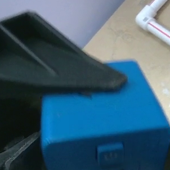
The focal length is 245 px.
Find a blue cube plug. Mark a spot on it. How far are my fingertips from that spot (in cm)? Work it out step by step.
Where the fingertips would meet: at (102, 135), depth ≈ 14.8 cm
Blue cube plug: at (87, 116), depth ≈ 11.2 cm
Forward = object depth - fingertip depth = 11.2 - 14.8 = -3.6 cm
Right of the fingertips ≈ -0.6 cm
Down from the fingertips ≈ -1.5 cm
Total distance = sqrt(forward^2 + right^2 + down^2) = sqrt((-3.6)^2 + (-0.6)^2 + (-1.5)^2) = 3.9 cm
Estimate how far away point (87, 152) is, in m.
0.109
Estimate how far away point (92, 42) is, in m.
0.681
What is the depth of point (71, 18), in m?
0.654
